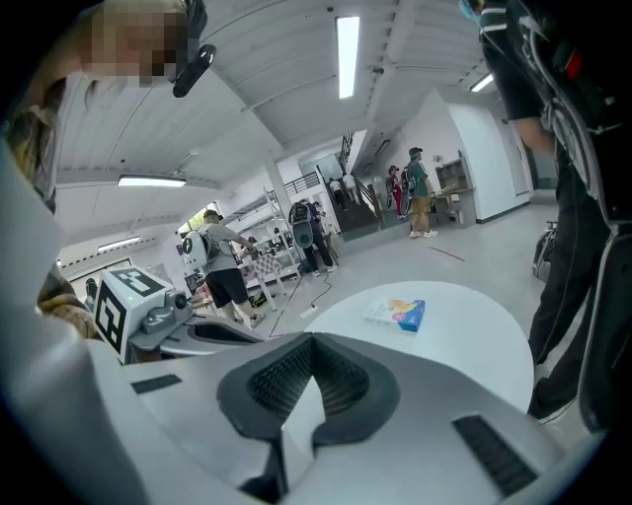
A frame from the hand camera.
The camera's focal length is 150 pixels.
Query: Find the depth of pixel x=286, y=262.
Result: I'd say 326.3 centimeters.
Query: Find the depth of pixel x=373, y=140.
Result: I'd say 352.2 centimeters.
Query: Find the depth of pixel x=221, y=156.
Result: I'd say 221.2 centimeters.
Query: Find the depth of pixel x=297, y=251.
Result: I'd say 336.5 centimeters.
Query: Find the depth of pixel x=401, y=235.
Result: I'd say 307.2 centimeters.
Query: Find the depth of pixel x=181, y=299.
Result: I'd say 13.6 centimeters.
